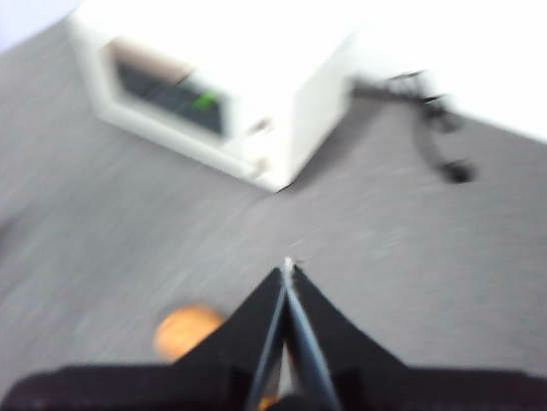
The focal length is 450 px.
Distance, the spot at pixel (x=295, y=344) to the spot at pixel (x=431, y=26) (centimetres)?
75.9

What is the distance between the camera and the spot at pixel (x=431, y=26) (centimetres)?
74.0

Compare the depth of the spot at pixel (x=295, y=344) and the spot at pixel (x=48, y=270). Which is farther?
spot at pixel (x=48, y=270)

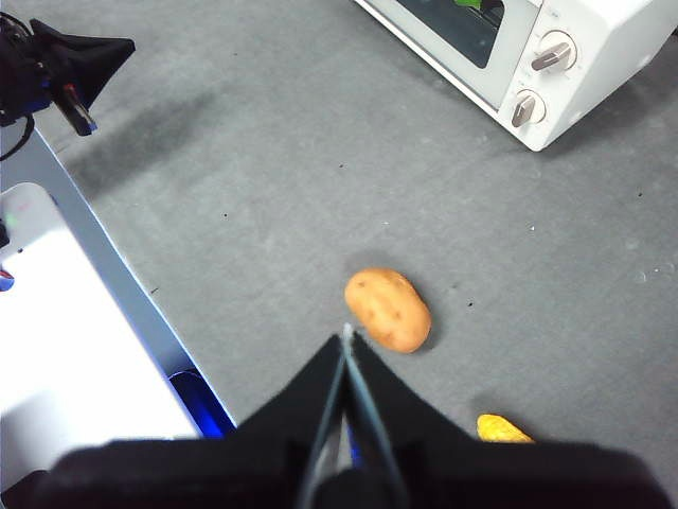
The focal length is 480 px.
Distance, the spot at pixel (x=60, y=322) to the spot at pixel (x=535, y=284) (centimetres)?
48.5

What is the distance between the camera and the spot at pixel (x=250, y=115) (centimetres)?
58.2

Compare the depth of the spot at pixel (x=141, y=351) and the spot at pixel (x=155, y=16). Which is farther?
spot at pixel (x=155, y=16)

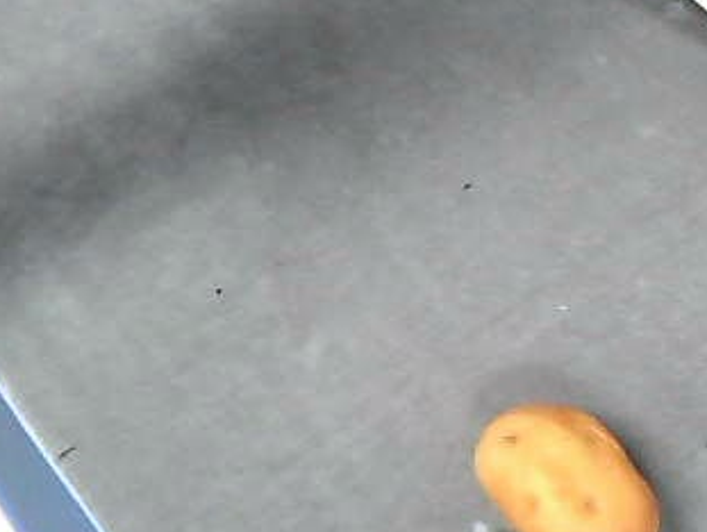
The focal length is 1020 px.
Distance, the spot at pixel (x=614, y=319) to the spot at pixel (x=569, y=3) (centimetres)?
20.4

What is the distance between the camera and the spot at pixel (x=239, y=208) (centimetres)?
56.7

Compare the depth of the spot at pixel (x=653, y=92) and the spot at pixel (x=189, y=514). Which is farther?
spot at pixel (x=653, y=92)

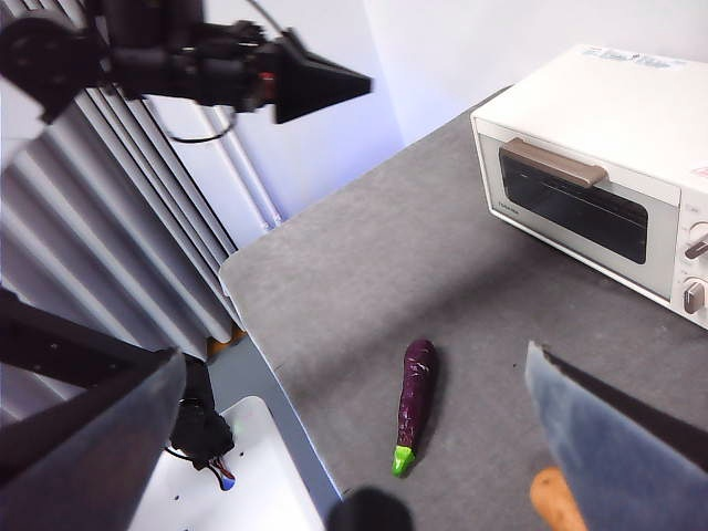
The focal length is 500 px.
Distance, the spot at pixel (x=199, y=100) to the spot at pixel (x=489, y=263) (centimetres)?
48.8

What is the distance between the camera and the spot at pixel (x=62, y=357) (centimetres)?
48.1

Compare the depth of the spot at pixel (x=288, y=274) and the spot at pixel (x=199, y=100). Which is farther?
spot at pixel (x=288, y=274)

